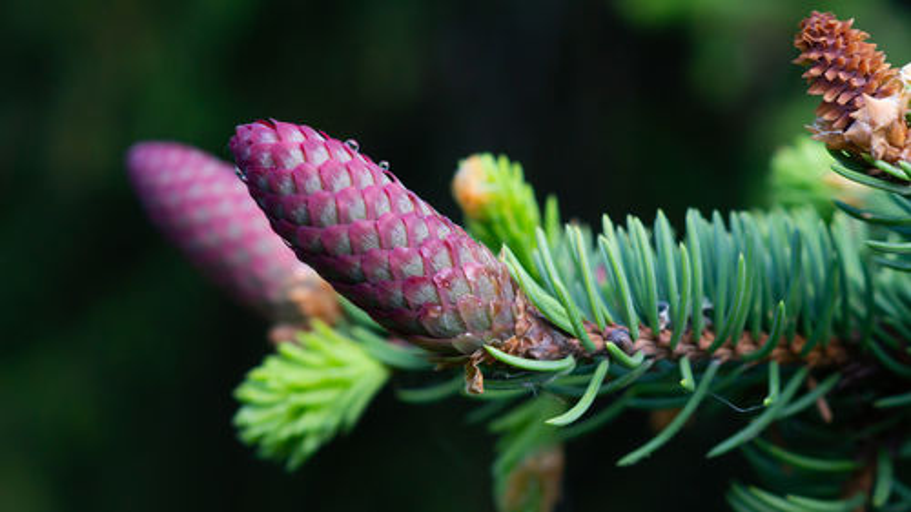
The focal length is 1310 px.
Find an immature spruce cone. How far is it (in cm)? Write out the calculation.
Location: (378, 237)
Endpoints: (239, 132), (512, 336)
Size in the image = √((512 - 239)² + (336 - 132)²) = 341 px
Actual size ≈ 4.5 cm
Distance = focal length · actual size / size in the image = 1310 · 4.5 / 341 = 17.3 cm
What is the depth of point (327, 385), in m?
0.226
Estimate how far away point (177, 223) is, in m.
0.233
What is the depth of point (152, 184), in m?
0.236
